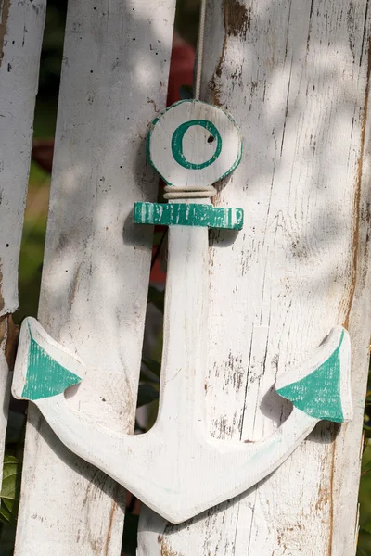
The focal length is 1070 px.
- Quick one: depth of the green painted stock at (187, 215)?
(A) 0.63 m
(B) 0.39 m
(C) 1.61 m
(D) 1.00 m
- (D) 1.00 m
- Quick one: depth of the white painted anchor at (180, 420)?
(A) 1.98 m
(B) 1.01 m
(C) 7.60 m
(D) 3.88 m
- (B) 1.01 m
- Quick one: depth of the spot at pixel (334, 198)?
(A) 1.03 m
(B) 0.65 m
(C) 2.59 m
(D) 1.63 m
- (A) 1.03 m
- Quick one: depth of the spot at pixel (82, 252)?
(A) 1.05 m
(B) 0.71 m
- (A) 1.05 m
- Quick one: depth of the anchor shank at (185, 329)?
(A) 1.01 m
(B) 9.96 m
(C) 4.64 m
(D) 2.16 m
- (A) 1.01 m
